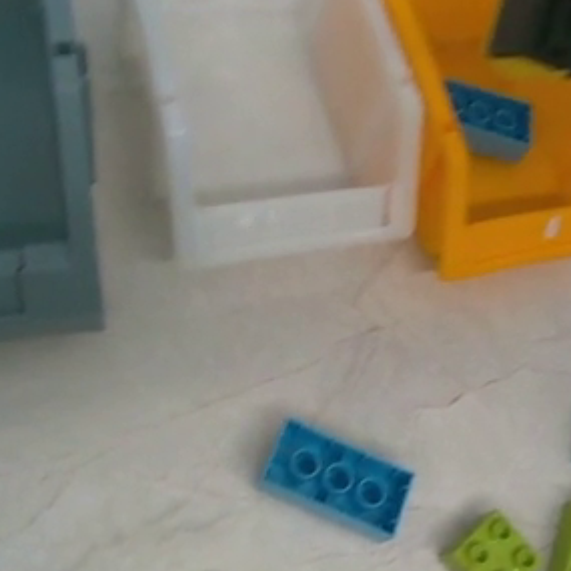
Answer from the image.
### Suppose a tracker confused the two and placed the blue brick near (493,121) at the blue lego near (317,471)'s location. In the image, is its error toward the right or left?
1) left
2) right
1)

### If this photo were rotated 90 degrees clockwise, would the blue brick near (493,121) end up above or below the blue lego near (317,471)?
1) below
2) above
1)

